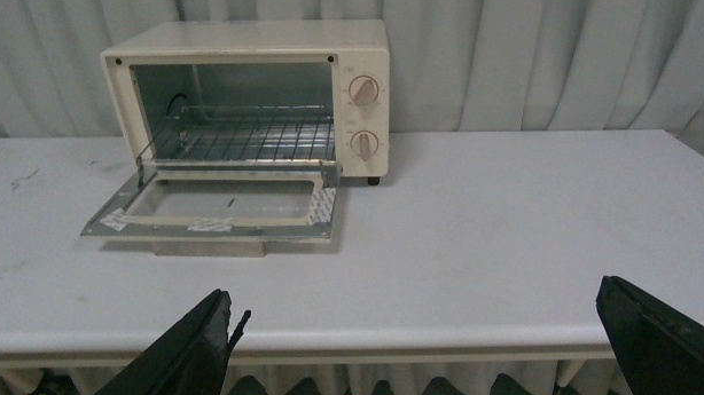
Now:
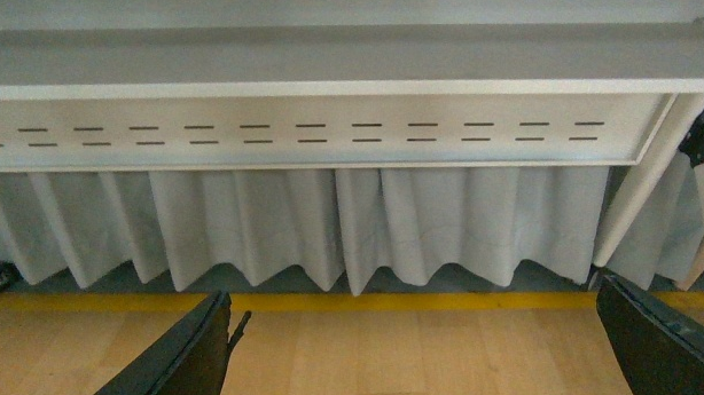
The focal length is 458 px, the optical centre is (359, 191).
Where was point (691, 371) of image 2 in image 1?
on the gripper
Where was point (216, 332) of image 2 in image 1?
on the gripper
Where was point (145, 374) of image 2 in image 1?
on the gripper
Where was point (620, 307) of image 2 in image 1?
on the gripper
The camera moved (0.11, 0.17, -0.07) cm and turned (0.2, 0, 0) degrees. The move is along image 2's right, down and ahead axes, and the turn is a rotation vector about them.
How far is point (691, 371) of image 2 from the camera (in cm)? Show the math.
Same point in image 1: it moves with the camera, so can't triangulate
Depth ≈ 7.4 cm
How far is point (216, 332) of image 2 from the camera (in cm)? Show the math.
Same point in image 1: it moves with the camera, so can't triangulate
Depth ≈ 9.1 cm
